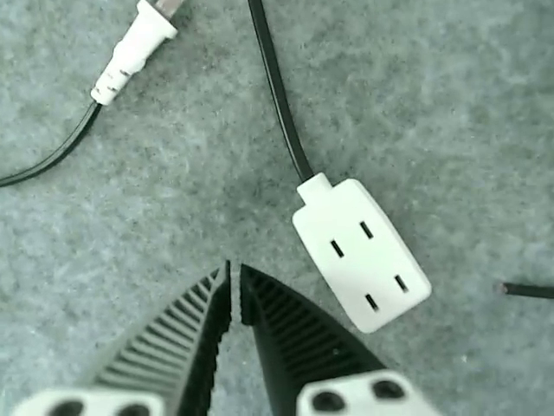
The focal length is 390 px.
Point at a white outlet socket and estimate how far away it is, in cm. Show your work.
Location: (362, 254)
Edges: (311, 178), (399, 315)
Apparent size = √((399 − 311)² + (315 − 178)²) = 163 px
Real size ≈ 5.1 cm
Depth = focal length × real size ÷ apparent size = 390 × 5.1 ÷ 163 = 12.2 cm
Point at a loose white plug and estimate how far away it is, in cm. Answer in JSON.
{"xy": [138, 43], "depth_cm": 11.3}
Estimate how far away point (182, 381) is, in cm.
7.5
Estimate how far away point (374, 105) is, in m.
0.124
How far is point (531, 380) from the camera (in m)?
0.142
